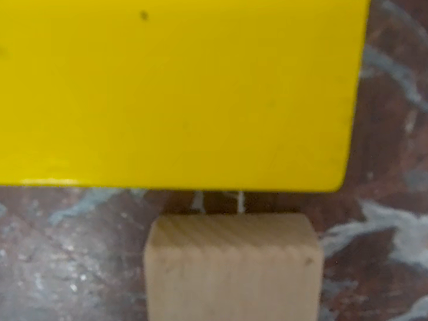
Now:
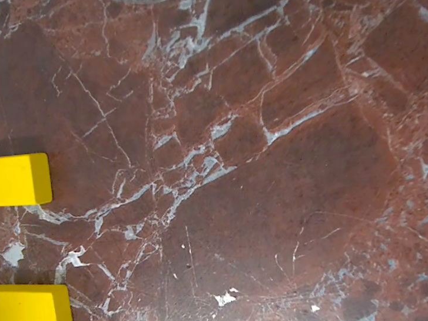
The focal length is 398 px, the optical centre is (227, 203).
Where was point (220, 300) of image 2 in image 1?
out of view
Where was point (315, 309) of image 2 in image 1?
out of view
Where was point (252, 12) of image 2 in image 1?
out of view
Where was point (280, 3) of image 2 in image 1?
out of view
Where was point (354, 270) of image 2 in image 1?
out of view
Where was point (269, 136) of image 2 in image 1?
out of view
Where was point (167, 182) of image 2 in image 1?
out of view
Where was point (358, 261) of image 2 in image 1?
out of view
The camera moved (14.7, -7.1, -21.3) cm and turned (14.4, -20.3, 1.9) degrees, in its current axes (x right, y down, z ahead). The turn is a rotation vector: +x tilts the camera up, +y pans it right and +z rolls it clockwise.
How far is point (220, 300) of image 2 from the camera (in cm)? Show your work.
Same point in image 1: out of view, so can't triangulate
Depth by eye ≈ 23.7 cm
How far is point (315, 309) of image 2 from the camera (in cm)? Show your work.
Same point in image 1: out of view, so can't triangulate
Depth by eye ≈ 22.0 cm
